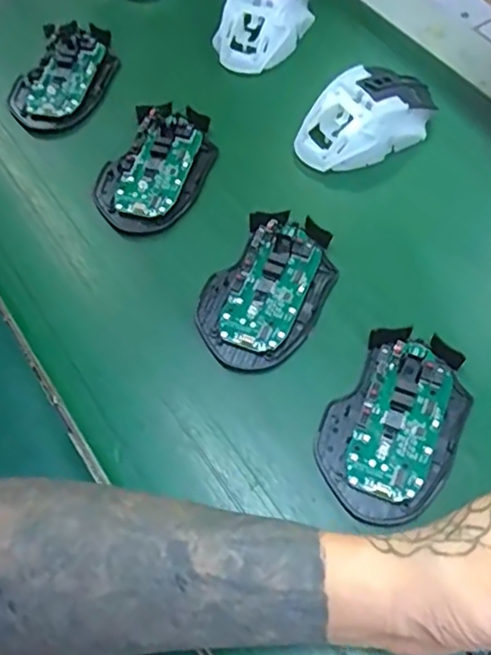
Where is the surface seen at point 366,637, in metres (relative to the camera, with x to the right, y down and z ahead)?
(0.050, 0.129, 0.244)

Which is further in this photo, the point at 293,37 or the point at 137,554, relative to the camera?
the point at 293,37

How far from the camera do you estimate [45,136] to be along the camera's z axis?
491 mm

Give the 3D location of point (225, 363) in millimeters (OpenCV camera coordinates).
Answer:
(-12, 23, 375)

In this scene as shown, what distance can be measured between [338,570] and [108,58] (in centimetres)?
46.4

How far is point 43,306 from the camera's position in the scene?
428 millimetres

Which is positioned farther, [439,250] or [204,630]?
[439,250]

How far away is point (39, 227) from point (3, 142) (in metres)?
0.104

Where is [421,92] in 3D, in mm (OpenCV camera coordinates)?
(137, -182, 473)

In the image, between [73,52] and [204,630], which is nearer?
[204,630]

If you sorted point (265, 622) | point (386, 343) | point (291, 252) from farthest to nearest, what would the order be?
1. point (291, 252)
2. point (386, 343)
3. point (265, 622)

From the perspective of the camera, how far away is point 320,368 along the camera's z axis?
0.373 meters

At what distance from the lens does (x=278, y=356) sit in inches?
14.84

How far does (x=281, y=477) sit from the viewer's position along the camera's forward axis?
13.38 inches

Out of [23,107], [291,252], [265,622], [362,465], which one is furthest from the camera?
[23,107]

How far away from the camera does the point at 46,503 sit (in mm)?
270

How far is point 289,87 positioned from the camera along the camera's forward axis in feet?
1.656

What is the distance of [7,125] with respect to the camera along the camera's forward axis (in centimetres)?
50.1

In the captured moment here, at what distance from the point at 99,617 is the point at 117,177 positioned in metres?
0.312

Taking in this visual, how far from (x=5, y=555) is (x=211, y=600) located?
0.294ft

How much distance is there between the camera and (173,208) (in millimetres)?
444

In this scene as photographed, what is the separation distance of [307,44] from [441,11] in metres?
0.125

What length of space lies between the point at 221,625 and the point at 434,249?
0.932 ft
